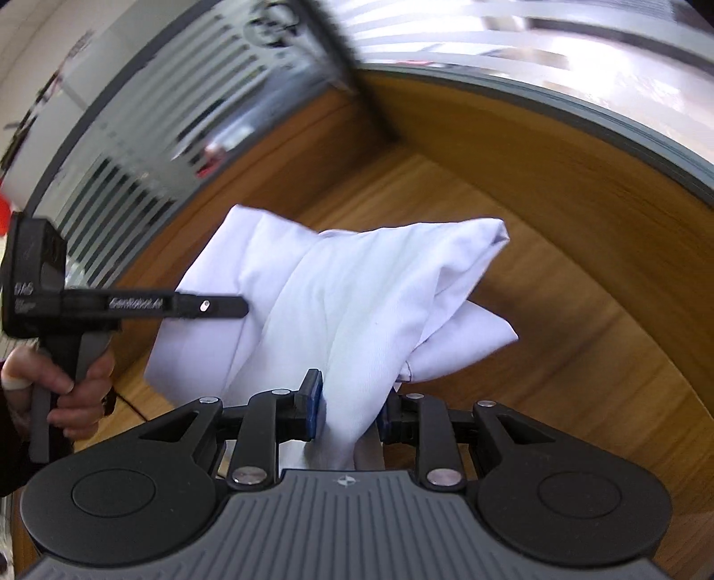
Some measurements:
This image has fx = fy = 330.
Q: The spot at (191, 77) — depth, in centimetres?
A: 32.9cm.
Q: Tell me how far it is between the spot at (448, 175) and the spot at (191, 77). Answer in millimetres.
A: 375mm.
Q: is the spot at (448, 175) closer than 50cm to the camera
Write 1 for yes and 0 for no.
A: 1
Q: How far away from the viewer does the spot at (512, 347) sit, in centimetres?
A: 23.2cm.
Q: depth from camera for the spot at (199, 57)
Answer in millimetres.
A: 316mm.
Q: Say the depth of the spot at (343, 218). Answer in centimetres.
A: 43.8cm.
